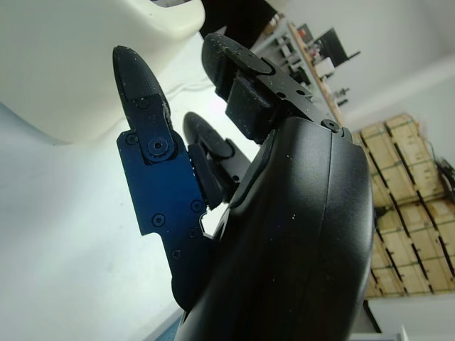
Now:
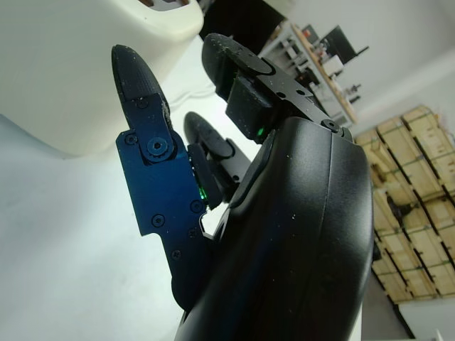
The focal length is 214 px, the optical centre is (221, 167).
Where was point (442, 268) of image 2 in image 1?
[411, 269]
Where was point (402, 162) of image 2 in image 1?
[381, 166]
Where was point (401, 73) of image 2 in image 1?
[388, 80]
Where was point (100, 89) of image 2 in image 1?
[98, 78]
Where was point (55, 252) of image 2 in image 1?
[43, 238]
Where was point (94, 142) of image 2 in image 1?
[86, 130]
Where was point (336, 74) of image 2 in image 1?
[327, 76]
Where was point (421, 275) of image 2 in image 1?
[391, 274]
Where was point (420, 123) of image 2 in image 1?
[402, 130]
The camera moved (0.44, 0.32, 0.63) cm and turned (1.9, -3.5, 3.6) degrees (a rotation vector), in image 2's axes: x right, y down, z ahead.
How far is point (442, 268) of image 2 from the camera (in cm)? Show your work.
Match in image 1: (411, 269)
Lens distortion: too large to triangulate
Depth ~ 236.0 cm
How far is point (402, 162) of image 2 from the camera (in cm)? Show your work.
Match in image 1: (381, 166)
Lens distortion: small
Without the rotation = (381, 166) rotated by (-1.9, 3.5, -3.6) degrees = (402, 162)
Disparity in x = 402 - 402 = 0 px, too small to triangulate
Depth ~ 252.2 cm
